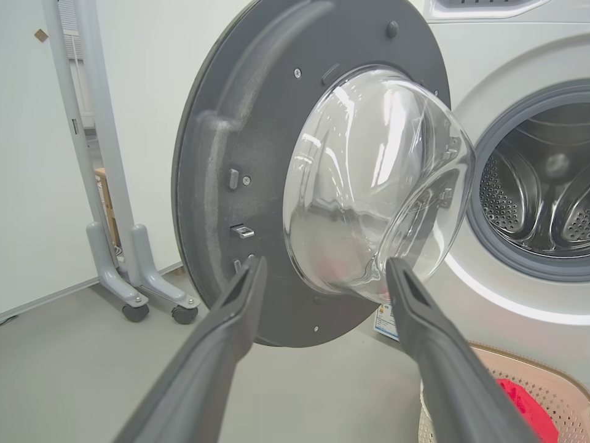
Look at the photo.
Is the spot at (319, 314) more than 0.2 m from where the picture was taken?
yes

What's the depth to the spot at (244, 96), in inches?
roughly 8.5 in

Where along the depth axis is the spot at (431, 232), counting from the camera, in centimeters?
roughly 33.1 cm

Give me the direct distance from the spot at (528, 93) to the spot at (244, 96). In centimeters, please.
roughly 45.9 cm

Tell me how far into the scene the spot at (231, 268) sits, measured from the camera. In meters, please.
roughly 0.249 m

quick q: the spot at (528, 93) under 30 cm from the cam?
no

